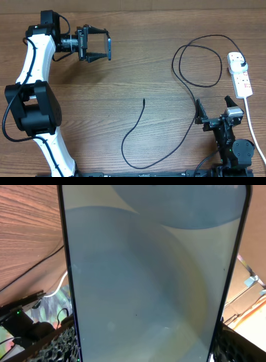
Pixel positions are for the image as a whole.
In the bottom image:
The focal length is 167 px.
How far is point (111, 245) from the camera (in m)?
0.072
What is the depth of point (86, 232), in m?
0.071
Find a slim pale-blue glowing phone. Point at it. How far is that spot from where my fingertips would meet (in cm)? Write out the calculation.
Where the fingertips would meet: at (146, 329), depth ≈ 9.5 cm
Slim pale-blue glowing phone: at (148, 280), depth ≈ 7.7 cm
Ahead = object depth - fingertip depth = 7.7 - 9.5 = -1.8 cm
Right of the fingertips ≈ 0.1 cm
Down from the fingertips ≈ -2.9 cm
Distance = sqrt(ahead^2 + right^2 + down^2) = sqrt((-1.8)^2 + 0.1^2 + (-2.9)^2) = 3.4 cm
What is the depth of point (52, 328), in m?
0.533
